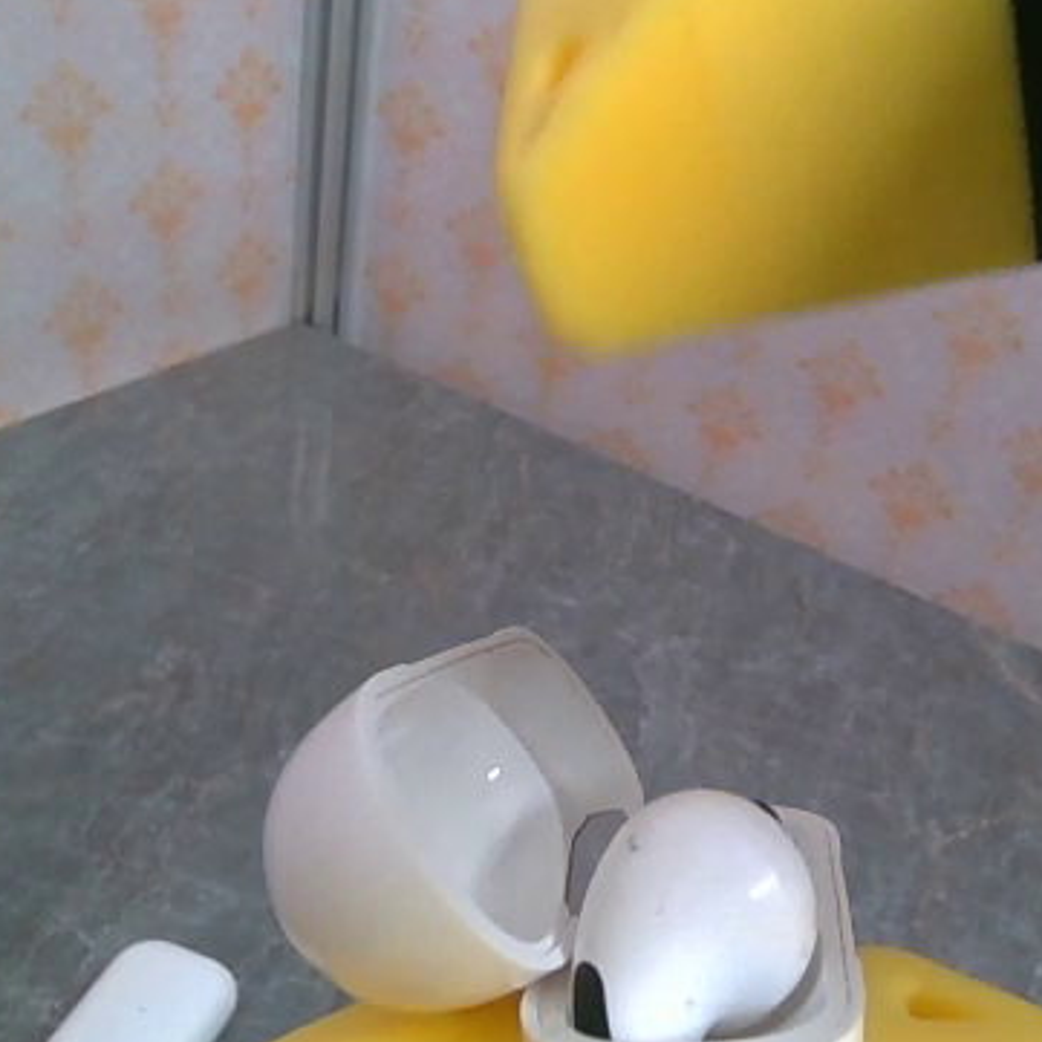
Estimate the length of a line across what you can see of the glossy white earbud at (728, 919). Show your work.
Physical size ≈ 1.5 cm
Opposite edges: (578, 919), (815, 919)
Size in the image = 815 - 578 = 237 px
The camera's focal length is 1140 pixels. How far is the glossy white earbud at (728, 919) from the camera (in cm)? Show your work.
Depth = focal length · physical size / size in the image = 1140 · 1.5 / 237 = 7.2 cm
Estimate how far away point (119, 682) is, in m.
0.510
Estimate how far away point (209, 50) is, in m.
0.711
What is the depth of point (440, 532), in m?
0.668
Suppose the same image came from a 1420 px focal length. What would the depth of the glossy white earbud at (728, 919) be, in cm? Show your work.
Depth = focal length · physical size / size in the image = 1420 · 1.5 / 237 = 9.0 cm
